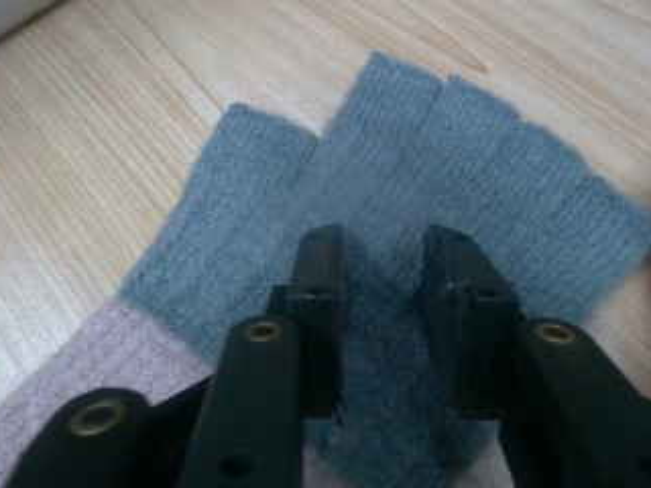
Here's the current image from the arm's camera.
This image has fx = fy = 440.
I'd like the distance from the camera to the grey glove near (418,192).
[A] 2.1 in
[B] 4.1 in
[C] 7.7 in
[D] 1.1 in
B
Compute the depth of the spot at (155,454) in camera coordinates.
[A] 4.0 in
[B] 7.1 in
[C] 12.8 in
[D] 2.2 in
D
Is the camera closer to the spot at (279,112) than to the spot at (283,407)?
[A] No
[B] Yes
A
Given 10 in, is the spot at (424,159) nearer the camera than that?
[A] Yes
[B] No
A
